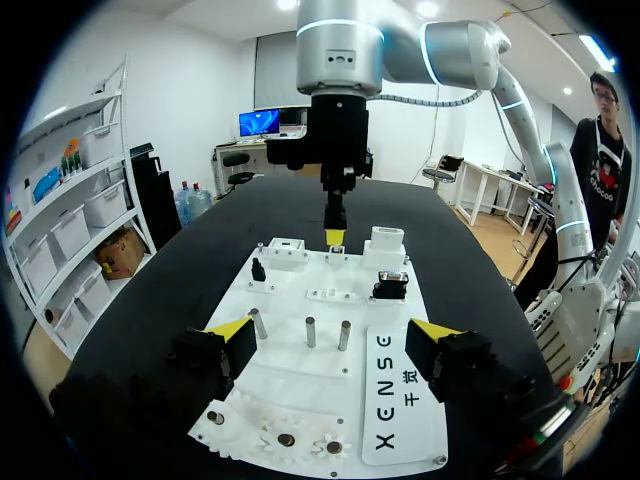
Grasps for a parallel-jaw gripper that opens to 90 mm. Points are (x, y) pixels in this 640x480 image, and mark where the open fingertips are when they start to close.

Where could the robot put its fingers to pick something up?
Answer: [[355, 295], [418, 291]]

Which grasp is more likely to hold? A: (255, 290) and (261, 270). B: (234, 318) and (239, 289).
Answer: A

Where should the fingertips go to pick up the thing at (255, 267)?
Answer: [[240, 277], [282, 281]]

